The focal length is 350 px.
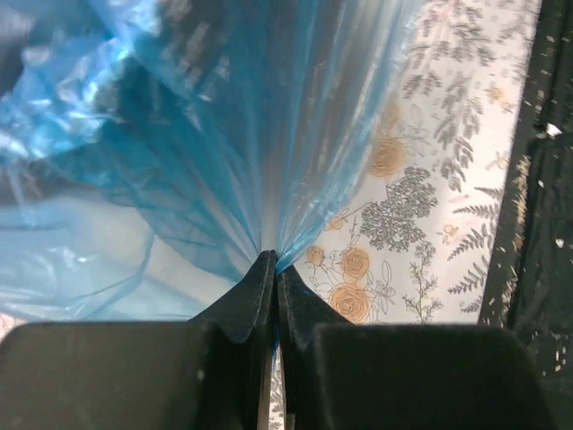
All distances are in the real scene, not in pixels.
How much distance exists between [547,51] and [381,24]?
0.479 ft

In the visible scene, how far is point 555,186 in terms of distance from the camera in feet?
1.00

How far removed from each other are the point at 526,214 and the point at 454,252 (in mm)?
70

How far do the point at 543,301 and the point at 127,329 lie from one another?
0.36 metres

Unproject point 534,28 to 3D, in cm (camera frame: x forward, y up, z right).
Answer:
(31.4, 16.5, 21.9)

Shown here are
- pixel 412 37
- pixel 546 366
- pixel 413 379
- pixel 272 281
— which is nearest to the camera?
pixel 413 379

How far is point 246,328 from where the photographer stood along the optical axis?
0.07m

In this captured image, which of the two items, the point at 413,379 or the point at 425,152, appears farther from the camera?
the point at 425,152

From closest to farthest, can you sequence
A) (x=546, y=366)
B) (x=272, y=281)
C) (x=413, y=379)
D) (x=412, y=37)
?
(x=413, y=379) < (x=272, y=281) < (x=546, y=366) < (x=412, y=37)

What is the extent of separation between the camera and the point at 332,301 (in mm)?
346

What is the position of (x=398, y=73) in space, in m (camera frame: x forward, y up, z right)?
(0.340, 0.136, 0.107)

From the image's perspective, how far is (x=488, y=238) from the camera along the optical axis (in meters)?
0.31

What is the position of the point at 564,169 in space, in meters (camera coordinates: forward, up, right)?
(0.303, 0.039, 0.238)

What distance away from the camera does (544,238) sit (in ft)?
1.00

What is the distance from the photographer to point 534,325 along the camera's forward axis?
0.30 meters

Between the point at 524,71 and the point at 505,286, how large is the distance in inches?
7.52

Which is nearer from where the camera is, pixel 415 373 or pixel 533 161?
pixel 415 373

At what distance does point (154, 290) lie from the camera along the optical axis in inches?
14.08

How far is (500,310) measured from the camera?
0.31m

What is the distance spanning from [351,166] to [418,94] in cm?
9.2

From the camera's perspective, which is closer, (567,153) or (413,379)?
(413,379)

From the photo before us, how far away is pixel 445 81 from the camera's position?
1.081ft
